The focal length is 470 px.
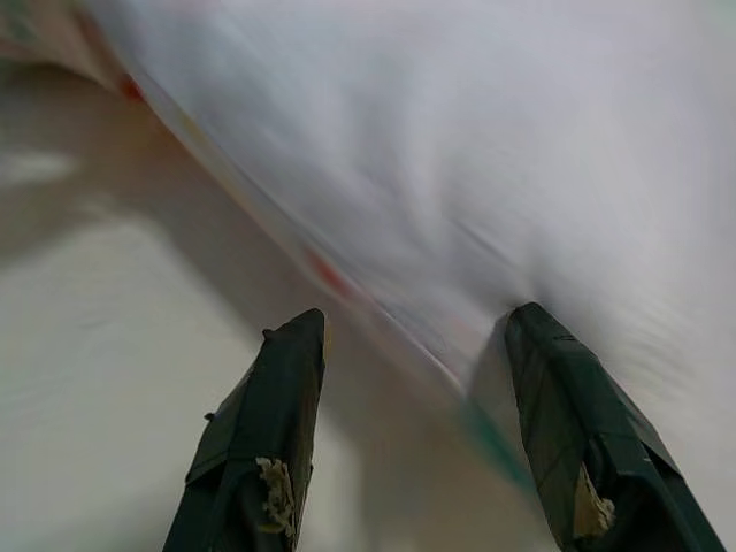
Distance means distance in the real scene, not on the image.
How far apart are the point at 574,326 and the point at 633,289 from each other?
1.5 cm

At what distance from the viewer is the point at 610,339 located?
9.7 cm

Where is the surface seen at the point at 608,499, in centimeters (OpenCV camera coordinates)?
(3.3, 3.2, 6.5)

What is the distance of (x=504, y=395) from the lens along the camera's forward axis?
0.101 m

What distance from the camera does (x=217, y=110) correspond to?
12.7 centimetres

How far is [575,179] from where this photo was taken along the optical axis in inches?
4.09

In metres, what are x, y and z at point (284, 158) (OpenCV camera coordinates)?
(-0.022, -0.029, 0.119)

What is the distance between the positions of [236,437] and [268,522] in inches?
0.50

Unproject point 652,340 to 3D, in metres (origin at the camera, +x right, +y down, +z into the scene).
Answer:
(0.058, 0.014, 0.097)

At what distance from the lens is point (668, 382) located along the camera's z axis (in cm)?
9.6

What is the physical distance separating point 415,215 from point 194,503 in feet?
0.234

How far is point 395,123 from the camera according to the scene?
11.2 cm

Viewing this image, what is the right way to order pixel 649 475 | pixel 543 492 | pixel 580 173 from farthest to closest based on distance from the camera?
pixel 580 173 > pixel 543 492 > pixel 649 475

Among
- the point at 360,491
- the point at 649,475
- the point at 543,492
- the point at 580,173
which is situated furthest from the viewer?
the point at 360,491

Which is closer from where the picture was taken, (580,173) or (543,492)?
(543,492)

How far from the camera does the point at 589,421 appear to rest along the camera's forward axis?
0.226 ft

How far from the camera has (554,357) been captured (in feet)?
0.270

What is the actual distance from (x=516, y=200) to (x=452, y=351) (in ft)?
0.119

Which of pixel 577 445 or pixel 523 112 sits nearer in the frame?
pixel 577 445

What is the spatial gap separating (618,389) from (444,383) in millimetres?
38

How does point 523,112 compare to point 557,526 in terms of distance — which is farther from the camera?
point 523,112

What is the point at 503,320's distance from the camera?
10.4 cm

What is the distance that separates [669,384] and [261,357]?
8.2 centimetres
